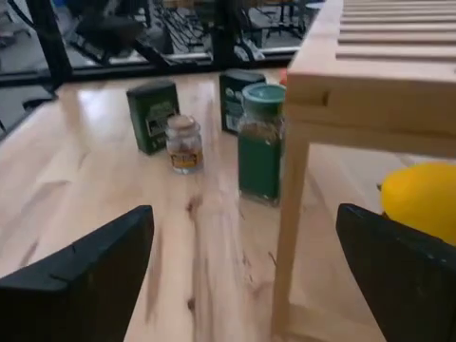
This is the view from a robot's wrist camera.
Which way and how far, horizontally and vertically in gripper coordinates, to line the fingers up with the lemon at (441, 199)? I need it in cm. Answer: Right 12.4 centimeters, down 2.4 centimeters.
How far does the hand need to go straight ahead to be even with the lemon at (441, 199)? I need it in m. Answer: 0.069 meters.
